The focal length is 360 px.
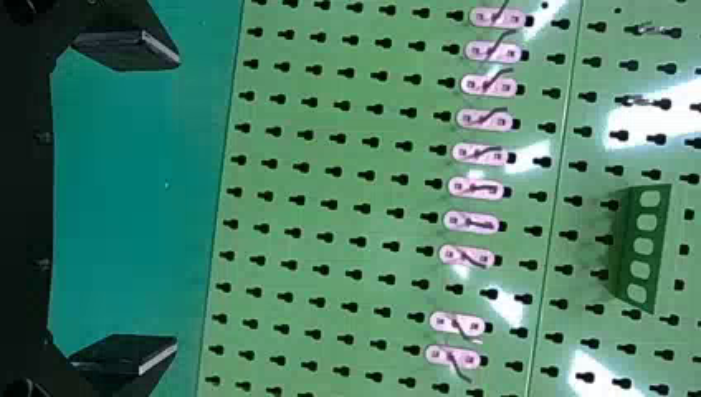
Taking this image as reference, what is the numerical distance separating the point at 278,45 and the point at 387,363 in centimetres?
62.5

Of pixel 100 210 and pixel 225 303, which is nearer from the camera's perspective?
pixel 100 210

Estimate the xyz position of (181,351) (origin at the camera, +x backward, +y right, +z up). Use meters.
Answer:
(-0.604, -0.292, -0.256)

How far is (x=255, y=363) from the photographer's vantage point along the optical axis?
26.58 inches

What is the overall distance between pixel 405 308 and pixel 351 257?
13.6 cm

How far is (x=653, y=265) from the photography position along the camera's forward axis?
52.5 centimetres

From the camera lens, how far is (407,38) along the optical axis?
654mm

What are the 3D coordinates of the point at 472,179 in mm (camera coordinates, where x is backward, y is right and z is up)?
(-638, 214, 40)

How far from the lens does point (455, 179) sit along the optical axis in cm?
63.9

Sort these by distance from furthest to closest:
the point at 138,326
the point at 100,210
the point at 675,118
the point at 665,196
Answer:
1. the point at 675,118
2. the point at 665,196
3. the point at 138,326
4. the point at 100,210

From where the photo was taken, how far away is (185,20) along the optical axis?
50.4 centimetres

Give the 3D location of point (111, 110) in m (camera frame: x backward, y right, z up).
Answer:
(-0.390, -0.266, 0.101)

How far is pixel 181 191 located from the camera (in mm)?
546

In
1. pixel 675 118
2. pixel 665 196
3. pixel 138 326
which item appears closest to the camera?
pixel 138 326

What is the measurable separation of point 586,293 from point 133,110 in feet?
2.463

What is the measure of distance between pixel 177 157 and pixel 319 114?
25.9cm

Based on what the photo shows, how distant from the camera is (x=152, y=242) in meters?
0.489

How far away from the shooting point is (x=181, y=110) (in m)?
0.520

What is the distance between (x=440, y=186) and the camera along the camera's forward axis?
657 mm

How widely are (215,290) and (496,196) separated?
54.9 centimetres

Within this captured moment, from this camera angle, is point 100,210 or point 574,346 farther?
point 574,346

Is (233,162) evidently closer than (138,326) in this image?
No

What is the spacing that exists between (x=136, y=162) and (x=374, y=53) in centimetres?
43.9
